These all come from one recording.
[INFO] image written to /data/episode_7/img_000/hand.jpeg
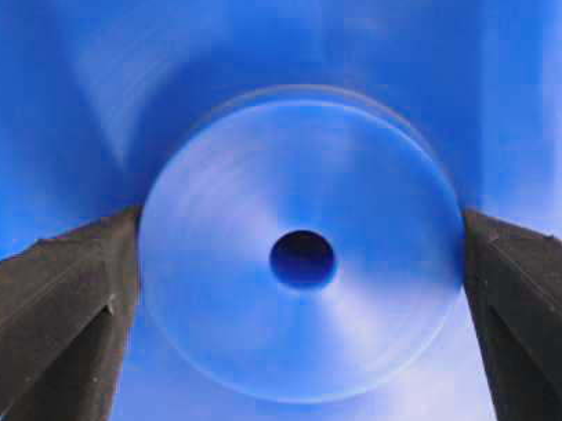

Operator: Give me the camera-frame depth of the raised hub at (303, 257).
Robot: 17.6 centimetres
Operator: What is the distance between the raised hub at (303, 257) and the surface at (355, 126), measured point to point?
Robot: 3.2 centimetres
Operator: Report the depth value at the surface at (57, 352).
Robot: 12.5 centimetres
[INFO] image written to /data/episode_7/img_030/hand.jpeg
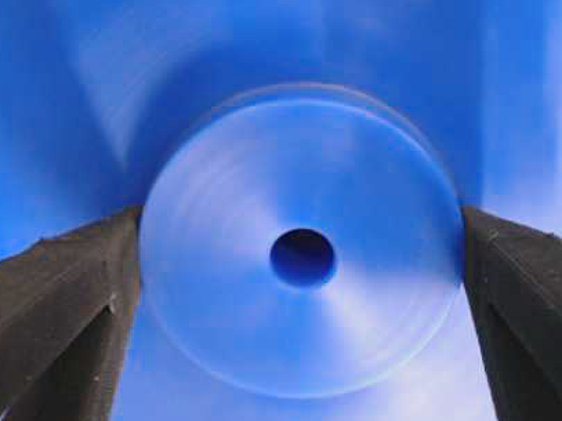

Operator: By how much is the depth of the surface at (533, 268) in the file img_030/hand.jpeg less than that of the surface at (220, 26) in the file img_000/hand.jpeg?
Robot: 4.4 centimetres
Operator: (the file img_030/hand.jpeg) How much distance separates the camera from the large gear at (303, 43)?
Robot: 16.5 centimetres
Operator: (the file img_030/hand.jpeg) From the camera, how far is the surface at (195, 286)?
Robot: 16.7 centimetres
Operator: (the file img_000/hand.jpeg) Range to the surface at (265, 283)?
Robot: 16.7 centimetres
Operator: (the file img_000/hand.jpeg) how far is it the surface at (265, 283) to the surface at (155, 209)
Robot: 2.5 centimetres
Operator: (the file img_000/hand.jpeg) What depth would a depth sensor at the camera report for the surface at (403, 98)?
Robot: 17.0 centimetres
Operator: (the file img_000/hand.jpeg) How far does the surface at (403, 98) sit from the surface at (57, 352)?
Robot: 8.2 centimetres
